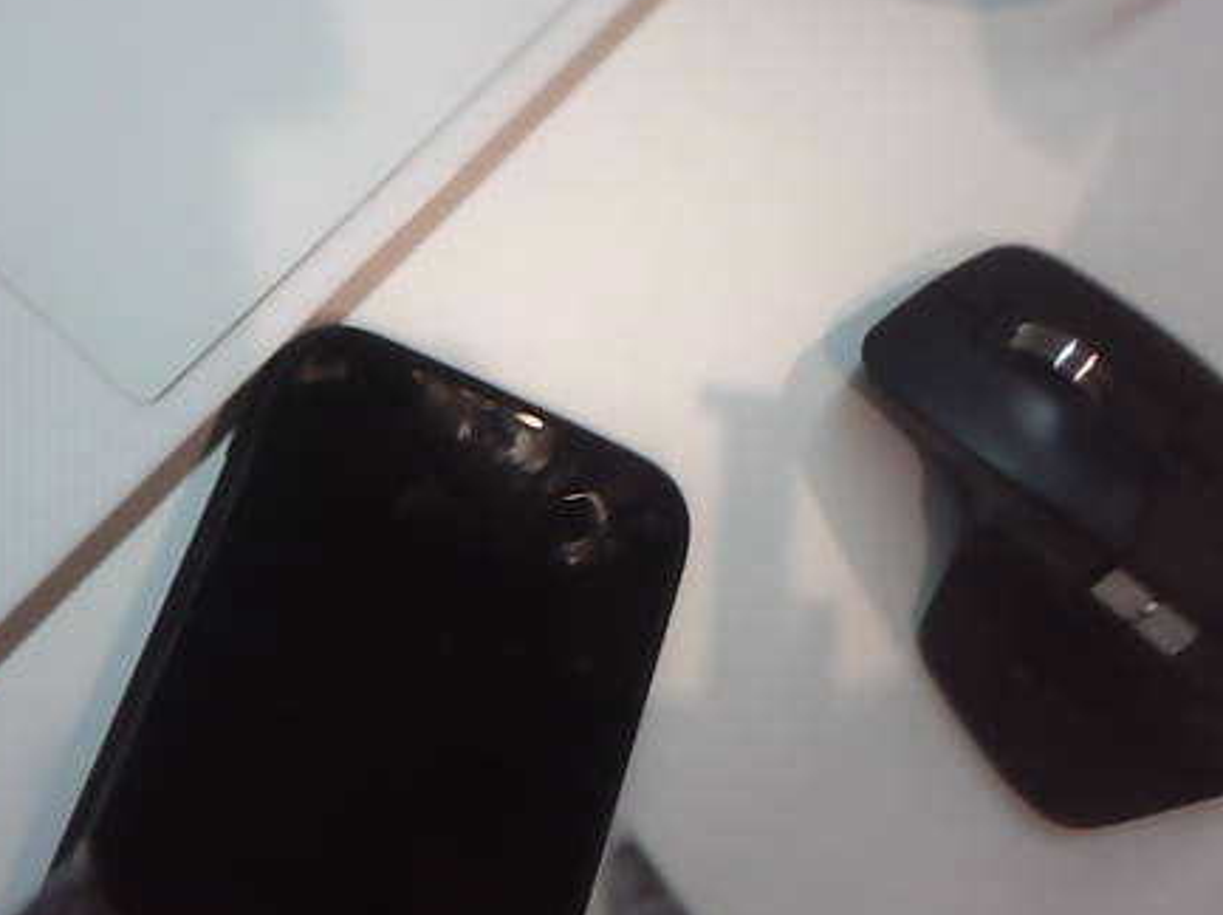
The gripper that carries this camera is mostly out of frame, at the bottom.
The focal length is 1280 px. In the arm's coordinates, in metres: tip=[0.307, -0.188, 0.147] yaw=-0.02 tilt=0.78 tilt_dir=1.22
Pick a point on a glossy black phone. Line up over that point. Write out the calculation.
Glossy black phone: pixel (340, 820)
Spot straight below the gripper: (199, 778)
Gap right in the picture ≈ 0.022 m
Gap up in the picture ≈ -0.006 m
Picture right, in the arm's axes = (cos(yaw), sin(yaw)) = (cos(-0.02), sin(-0.02)) = (1.000, -0.020)
Picture up, in the arm's axes = (-sin(yaw), cos(yaw)) = (0.020, 1.000)
Move = gap right * picture right + gap up * picture up = 0.022 * (1.000, -0.020) + (-0.006) * (0.020, 1.000) = (0.022, -0.006) m
New position = tip + move = (0.307, -0.188) + (0.022, -0.006) = (0.329, -0.194) m
Distance to move = sqrt(0.022^2 + (-0.006)^2) = 0.023 m
Lined up before the move (within 0.02 m)? 0.023 >= 0.02, so no
